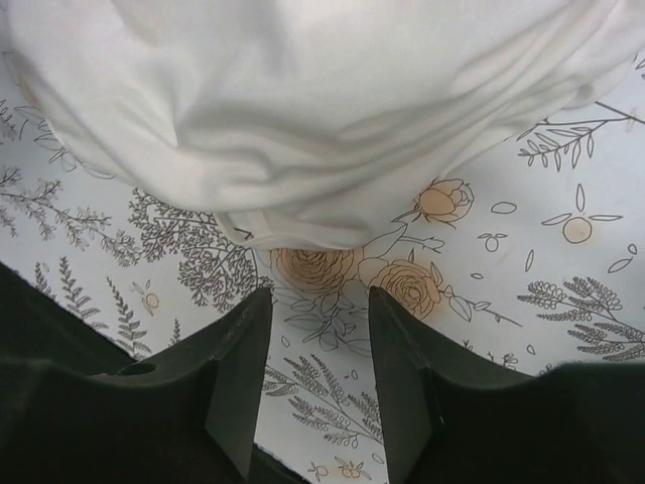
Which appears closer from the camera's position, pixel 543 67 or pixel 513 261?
pixel 543 67

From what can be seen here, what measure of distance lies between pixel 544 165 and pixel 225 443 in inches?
5.13

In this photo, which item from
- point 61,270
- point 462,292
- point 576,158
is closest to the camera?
point 576,158

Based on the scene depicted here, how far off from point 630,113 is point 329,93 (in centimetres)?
9.9

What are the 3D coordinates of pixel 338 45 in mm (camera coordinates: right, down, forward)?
(4, -54, 106)

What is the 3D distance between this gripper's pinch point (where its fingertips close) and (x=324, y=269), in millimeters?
21

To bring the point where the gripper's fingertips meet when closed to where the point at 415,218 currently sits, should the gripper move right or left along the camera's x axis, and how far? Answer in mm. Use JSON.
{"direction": "right", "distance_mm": 37}

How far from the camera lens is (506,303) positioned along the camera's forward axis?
5.92 inches

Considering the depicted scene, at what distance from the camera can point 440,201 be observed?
0.148 meters

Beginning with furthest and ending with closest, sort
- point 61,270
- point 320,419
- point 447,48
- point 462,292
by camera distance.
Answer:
point 61,270
point 320,419
point 462,292
point 447,48

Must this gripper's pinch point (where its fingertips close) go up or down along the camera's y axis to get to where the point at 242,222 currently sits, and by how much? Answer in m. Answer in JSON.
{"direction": "up", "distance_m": 0.030}

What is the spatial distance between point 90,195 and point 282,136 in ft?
0.400

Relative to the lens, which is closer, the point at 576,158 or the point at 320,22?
the point at 320,22

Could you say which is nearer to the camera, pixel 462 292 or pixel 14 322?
pixel 462 292

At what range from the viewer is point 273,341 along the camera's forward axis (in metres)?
0.184

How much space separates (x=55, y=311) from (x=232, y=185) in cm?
15.1

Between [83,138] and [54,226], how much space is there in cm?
6.2

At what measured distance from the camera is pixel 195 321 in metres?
0.193

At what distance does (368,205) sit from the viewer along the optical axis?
0.133m

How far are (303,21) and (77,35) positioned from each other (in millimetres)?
96

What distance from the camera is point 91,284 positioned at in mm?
206

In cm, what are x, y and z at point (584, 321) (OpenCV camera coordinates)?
(9.6, 2.7, 14.4)

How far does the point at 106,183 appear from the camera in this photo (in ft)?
0.615

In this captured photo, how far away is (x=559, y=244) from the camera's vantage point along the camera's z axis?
14.0 cm

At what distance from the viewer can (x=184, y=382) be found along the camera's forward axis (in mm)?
63

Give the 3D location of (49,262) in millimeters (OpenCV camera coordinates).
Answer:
(-147, 9, 210)

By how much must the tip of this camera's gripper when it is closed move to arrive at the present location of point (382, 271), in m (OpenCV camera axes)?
(0.026, -0.009, 0.012)
